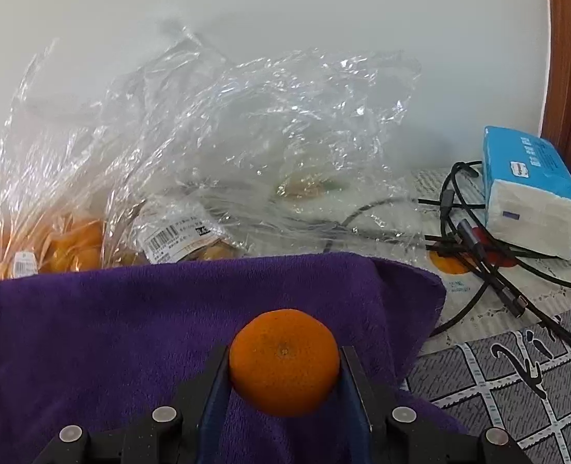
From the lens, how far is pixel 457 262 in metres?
0.218

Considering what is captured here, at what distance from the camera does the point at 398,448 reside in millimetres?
60

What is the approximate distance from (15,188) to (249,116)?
0.261m

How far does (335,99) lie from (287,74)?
38mm

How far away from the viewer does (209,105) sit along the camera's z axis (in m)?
0.226

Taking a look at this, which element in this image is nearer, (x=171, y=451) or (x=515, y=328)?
(x=171, y=451)

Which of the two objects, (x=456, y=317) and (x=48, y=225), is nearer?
(x=456, y=317)

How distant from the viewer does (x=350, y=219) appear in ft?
0.796

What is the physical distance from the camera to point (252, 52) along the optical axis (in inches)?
10.12

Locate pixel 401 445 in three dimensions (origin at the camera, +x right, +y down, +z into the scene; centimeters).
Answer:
(2.8, 5.0, 6.0)

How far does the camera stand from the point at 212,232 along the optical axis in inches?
8.49

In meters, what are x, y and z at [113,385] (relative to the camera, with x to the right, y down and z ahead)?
(-0.107, 0.092, 0.159)

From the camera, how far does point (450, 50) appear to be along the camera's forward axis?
263 mm

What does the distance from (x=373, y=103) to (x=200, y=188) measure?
144 millimetres

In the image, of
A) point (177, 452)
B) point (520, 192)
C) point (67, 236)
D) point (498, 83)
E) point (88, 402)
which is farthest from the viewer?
point (498, 83)

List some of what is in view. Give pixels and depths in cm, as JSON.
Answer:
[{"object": "purple towel", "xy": [123, 335], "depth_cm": 19.0}, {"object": "mandarin", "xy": [284, 362], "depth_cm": 9.3}]

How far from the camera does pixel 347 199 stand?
254 millimetres

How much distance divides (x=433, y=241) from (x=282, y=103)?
15.4 centimetres
